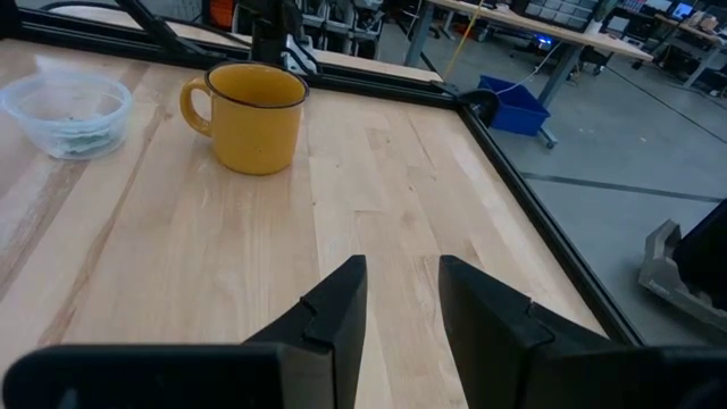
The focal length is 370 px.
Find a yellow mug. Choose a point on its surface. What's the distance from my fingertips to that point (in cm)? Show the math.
Where the fingertips would meet: pixel (400, 269), depth: about 10.9 cm
Yellow mug: pixel (256, 92), depth: about 45.3 cm
Forward = object depth - fingertip depth = 45.3 - 10.9 = 34.4 cm
Right of the fingertips: about -14.5 cm
Down from the fingertips: about -16.0 cm
Total distance = sqrt(forward^2 + right^2 + down^2) = sqrt(34.4^2 + (-14.5)^2 + (-16.0)^2) = 40.6 cm
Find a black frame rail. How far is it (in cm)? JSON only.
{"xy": [36, 26], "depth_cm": 52.8}
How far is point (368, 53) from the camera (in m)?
2.233
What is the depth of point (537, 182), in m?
2.320
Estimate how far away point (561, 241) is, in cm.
45.8
